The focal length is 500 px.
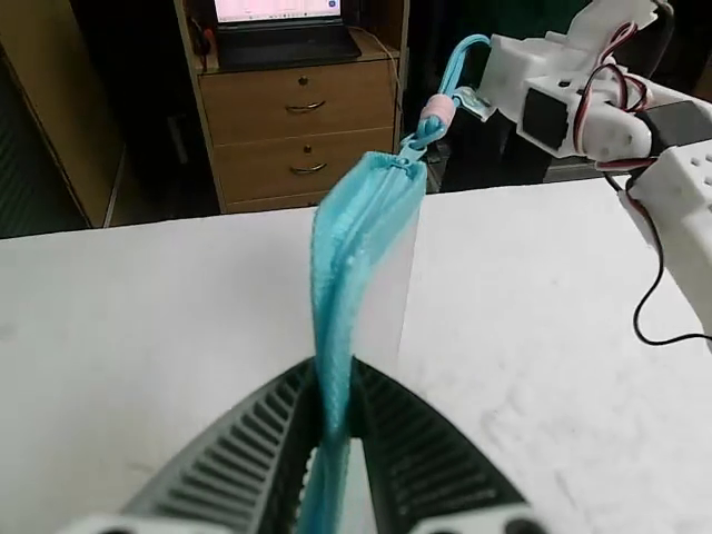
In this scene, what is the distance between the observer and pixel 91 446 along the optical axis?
16.21 inches

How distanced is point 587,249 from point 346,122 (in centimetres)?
94.5

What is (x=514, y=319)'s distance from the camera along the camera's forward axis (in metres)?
0.48

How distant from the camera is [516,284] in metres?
0.52

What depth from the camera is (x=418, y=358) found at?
454mm

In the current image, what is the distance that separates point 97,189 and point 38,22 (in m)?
0.37

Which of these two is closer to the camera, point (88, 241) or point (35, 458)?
point (35, 458)

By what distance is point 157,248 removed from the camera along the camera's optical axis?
60.6 cm

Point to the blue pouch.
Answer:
(361, 234)

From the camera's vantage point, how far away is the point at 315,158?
1431 mm

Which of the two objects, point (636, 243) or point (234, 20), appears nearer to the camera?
point (636, 243)

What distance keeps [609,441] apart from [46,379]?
48.9cm

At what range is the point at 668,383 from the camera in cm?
42.3

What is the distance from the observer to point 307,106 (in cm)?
132.7

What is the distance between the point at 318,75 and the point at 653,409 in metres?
1.11

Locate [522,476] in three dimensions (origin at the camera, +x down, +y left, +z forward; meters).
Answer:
(0.153, -0.124, 0.374)

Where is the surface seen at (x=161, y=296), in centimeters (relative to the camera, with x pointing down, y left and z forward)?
(2.9, 20.8, 54.2)

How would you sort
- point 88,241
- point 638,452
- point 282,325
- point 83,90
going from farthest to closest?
1. point 83,90
2. point 88,241
3. point 282,325
4. point 638,452
